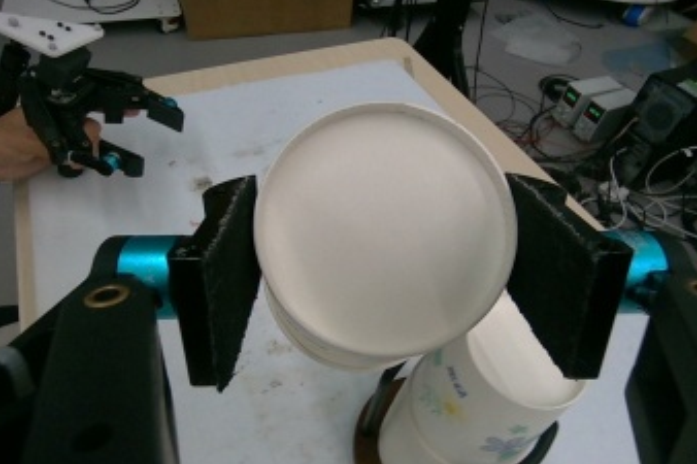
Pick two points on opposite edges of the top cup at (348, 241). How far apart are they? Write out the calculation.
True span ~ 5.4 cm
Edges: (260, 264), (510, 201)
Apparent span = sqrt((510 - 260)**2 + (264 - 201)**2) = 258 px
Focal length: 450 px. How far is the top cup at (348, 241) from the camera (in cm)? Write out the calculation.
Distance = focal length * true span / apparent span = 450 * 5.4 / 258 = 9.4 cm
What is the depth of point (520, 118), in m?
1.800
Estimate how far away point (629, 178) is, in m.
1.490
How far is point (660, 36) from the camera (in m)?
2.387
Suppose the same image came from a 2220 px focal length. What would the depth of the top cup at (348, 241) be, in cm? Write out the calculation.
Distance = focal length * true span / apparent span = 2220 * 5.4 / 258 = 46.5 cm
